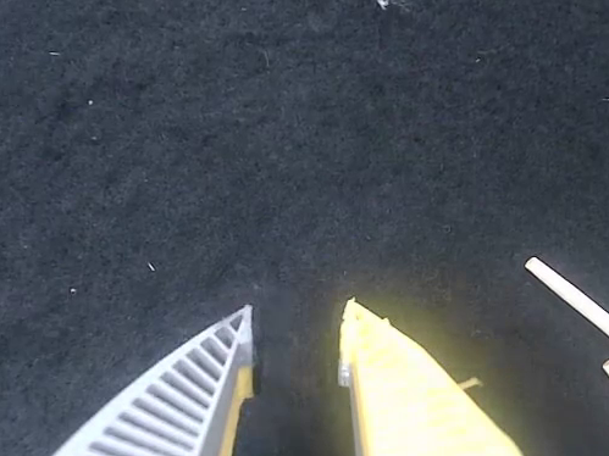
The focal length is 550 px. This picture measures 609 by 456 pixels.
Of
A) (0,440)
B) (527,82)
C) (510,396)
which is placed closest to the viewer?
(0,440)

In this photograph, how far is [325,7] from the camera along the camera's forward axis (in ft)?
0.62

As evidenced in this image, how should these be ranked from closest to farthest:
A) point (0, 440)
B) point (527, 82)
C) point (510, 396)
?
point (0, 440) < point (510, 396) < point (527, 82)

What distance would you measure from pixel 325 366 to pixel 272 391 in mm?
17

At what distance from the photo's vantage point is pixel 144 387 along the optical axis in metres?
0.10

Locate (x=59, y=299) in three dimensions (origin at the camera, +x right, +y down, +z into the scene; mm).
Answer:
(-69, 20, 159)

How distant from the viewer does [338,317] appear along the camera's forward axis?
167 mm

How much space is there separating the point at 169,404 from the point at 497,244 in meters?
0.12

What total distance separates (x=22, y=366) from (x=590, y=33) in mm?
217

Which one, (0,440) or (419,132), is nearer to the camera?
(0,440)

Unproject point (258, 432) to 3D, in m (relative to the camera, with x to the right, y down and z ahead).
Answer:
(-0.013, 0.058, 0.157)

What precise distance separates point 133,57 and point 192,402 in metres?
0.12

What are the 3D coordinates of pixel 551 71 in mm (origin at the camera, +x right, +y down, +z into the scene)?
(87, -55, 197)

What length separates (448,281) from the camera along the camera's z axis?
17.5cm

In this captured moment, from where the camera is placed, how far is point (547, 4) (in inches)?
7.99

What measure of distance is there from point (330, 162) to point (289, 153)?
0.043 ft

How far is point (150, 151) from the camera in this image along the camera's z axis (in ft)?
0.56

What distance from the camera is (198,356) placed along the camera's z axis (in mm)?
114

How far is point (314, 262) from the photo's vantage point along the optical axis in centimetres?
17.0

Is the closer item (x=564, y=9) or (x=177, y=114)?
(x=177, y=114)

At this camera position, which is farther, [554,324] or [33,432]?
[554,324]

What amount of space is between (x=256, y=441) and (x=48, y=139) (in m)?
0.11

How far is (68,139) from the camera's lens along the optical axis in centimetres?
16.9
